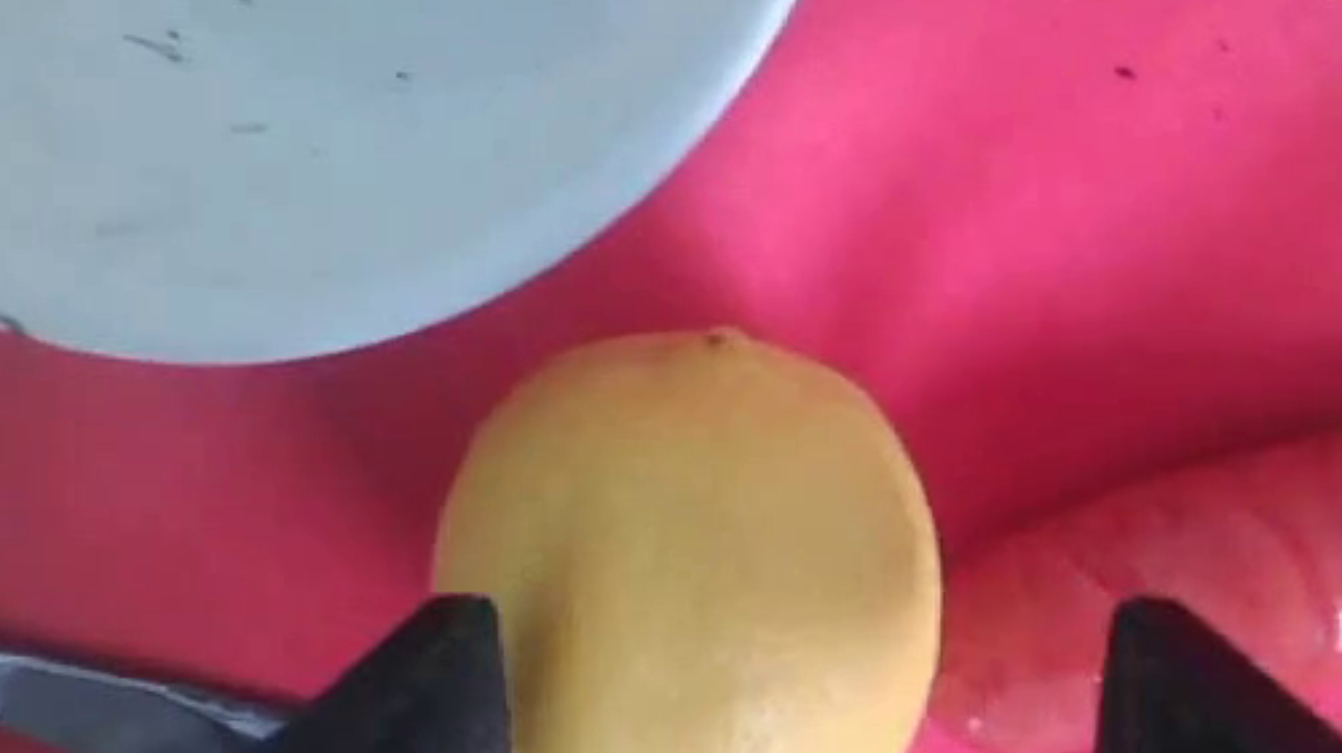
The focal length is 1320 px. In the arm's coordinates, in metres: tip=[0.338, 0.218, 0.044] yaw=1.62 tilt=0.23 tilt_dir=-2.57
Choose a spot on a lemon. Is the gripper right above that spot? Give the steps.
Lemon: pixel (684, 623)
Spot straight below the gripper: (821, 668)
Offset right in the image ≈ -0.013 m
Offset up in the image ≈ 0.005 m
Image right, in the arm's axes = (cos(yaw), sin(yaw)) = (cos(1.62), sin(1.62)) = (-0.049, 0.999)
Image up, in the arm's axes = (-sin(yaw), cos(yaw)) = (-0.999, -0.049)
Move = offset right * image right + offset up * image up = -0.013 * (-0.049, 0.999) + 0.005 * (-0.999, -0.049) = (-0.004, -0.013) m
Target = tip + move = (0.338, 0.218) + (-0.004, -0.013) = (0.334, 0.205) m
Length of the move = sqrt((-0.004)^2 + (-0.013)^2) = 0.014 m
Lined up (within 0.02 m)? 0.014 < 0.02, so yes
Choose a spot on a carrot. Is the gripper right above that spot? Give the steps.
Carrot: pixel (1313, 569)
Spot straight below the gripper: (821, 668)
Offset right in the image ≈ 0.052 m
Offset up in the image ≈ 0.003 m
Image right, in the arm's axes = (cos(yaw), sin(yaw)) = (cos(1.62), sin(1.62)) = (-0.049, 0.999)
Image up, in the arm's axes = (-sin(yaw), cos(yaw)) = (-0.999, -0.049)
Move = offset right * image right + offset up * image up = 0.052 * (-0.049, 0.999) + 0.003 * (-0.999, -0.049) = (-0.006, 0.052) m
Target = tip + move = (0.338, 0.218) + (-0.006, 0.052) = (0.332, 0.270) m
Length of the move = sqrt((-0.006)^2 + 0.052^2) = 0.052 m
Lined up (within 0.02 m)? 0.052 >= 0.02, so no
